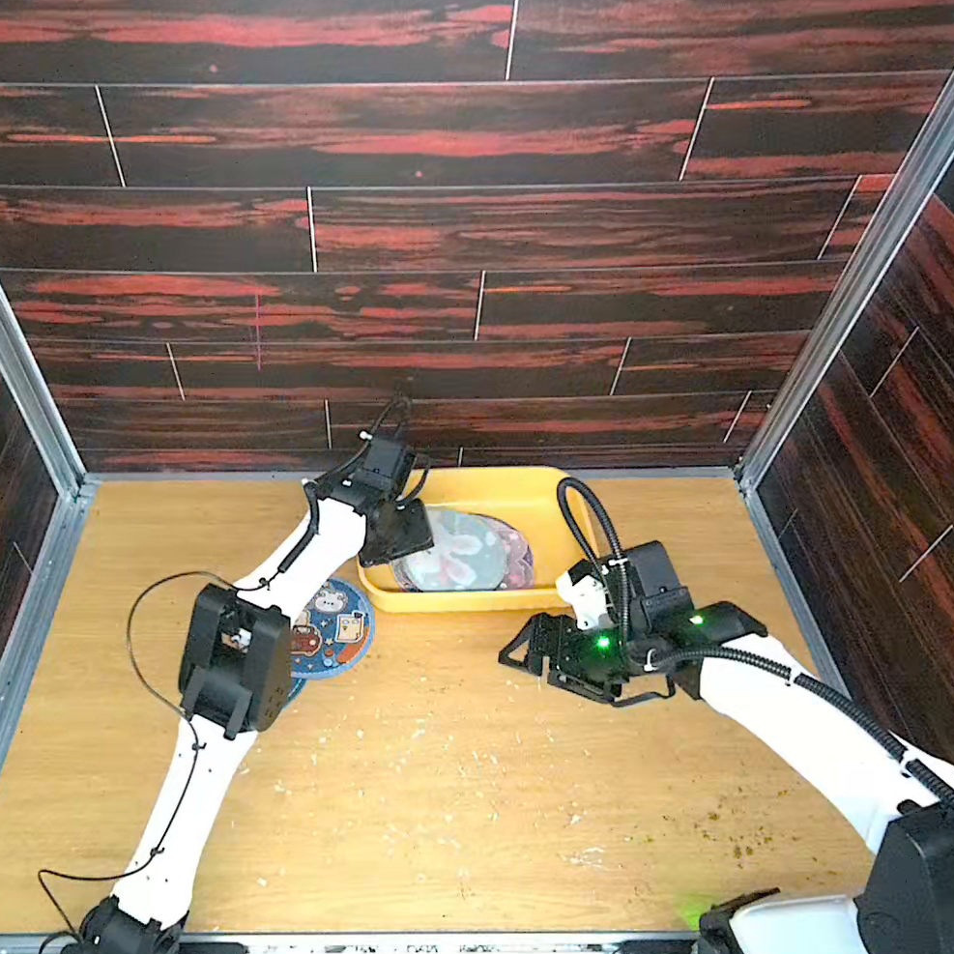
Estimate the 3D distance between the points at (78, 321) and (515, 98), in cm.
64.3
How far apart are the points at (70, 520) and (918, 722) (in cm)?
127.4
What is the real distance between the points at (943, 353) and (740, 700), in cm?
58.3
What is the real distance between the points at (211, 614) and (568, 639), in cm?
37.1
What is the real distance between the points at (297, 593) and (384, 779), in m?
0.332
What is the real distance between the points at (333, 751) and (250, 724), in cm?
28.1
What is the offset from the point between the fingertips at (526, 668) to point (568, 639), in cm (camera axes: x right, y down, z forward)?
2.6, -4.7, -9.2
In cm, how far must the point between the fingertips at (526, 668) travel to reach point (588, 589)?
12.5
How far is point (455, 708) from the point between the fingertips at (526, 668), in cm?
14.8
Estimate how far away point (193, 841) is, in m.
0.672
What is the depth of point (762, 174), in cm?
85.8
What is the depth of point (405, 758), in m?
0.906
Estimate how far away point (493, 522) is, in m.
1.148
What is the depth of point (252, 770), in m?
0.900
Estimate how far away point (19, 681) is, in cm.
100.2
